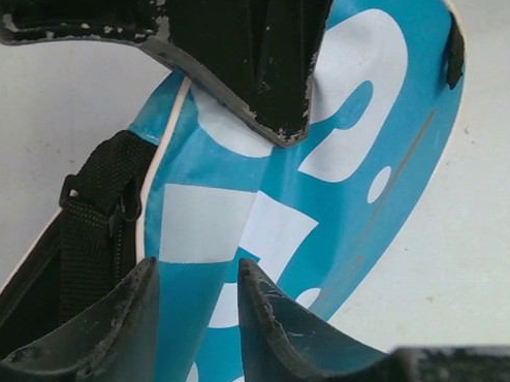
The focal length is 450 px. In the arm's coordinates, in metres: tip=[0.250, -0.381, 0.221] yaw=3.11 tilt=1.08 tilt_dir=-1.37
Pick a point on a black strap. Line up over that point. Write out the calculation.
Black strap: at (117, 165)
Spot straight below the gripper: (223, 269)
Error right in the picture ≈ -0.021 m
Error up in the picture ≈ 0.033 m
Picture right, in the arm's axes = (cos(yaw), sin(yaw)) = (cos(3.11), sin(3.11)) = (-1.000, 0.032)
Picture up, in the arm's axes = (-sin(yaw), cos(yaw)) = (-0.032, -1.000)
Move = error right × picture right + error up × picture up = -0.021 × (-1.000, 0.032) + 0.033 × (-0.032, -1.000) = (0.020, -0.034) m
Goal = tip + move = (0.250, -0.381) + (0.020, -0.034) = (0.270, -0.415) m
Distance to move = √(0.020² + (-0.034)²) = 0.039 m
Lined up before moving (within 0.02 m)? 0.039 ≥ 0.02, so no
